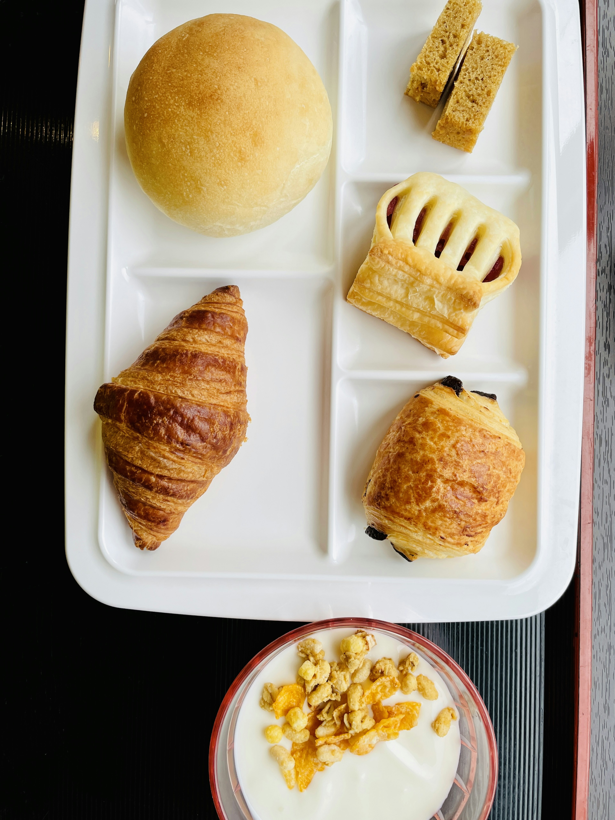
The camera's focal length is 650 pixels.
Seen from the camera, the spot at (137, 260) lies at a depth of 26.9 centimeters.
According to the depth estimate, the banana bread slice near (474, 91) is 25.4 centimeters from the camera.
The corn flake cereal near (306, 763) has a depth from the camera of 25.4 centimeters.
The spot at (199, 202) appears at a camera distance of 24.0 centimeters.
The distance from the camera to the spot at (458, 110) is 25.4 centimeters.
